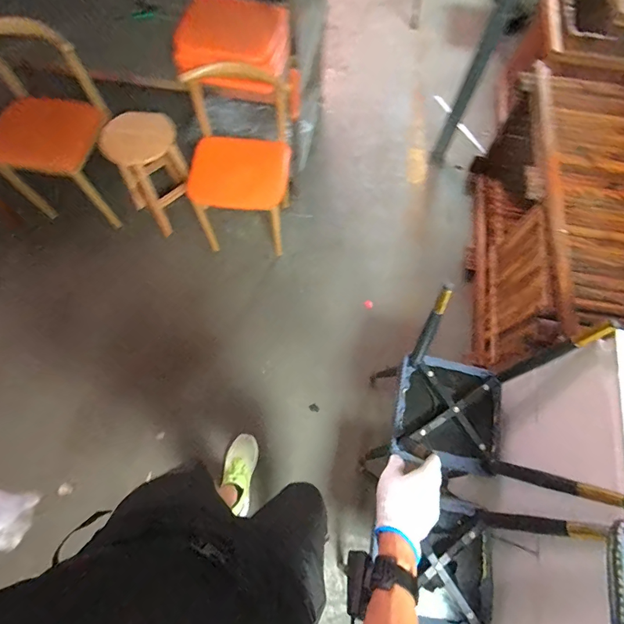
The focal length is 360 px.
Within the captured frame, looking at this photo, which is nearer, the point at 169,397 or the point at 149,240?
the point at 169,397

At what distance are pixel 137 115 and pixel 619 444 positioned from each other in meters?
1.87

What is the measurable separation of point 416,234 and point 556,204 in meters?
0.68

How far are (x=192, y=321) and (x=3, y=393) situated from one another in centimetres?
91.3

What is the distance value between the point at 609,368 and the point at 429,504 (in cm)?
50.3

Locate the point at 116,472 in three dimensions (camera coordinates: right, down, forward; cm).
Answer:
(-78.3, 64.3, 142.5)

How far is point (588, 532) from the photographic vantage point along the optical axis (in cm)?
62.7

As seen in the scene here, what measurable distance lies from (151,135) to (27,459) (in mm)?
1530

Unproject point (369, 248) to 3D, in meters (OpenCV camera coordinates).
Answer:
(0.291, -0.321, 1.811)

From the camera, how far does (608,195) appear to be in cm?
122.3

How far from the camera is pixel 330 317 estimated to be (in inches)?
64.68

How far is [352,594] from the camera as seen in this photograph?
451mm

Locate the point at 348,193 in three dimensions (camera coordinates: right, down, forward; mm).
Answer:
(196, -628, 1889)

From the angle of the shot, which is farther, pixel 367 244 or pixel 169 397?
pixel 367 244

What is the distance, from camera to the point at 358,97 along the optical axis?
2.03 metres

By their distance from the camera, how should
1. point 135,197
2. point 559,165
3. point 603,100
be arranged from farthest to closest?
point 135,197 → point 603,100 → point 559,165

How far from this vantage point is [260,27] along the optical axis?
1405 mm

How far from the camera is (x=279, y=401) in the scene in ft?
4.92

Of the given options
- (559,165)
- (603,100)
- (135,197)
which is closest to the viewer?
(559,165)

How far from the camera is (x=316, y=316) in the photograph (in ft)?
5.36

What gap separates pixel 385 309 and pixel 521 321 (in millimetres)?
550

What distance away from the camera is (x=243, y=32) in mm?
1407

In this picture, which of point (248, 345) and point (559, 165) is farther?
point (248, 345)
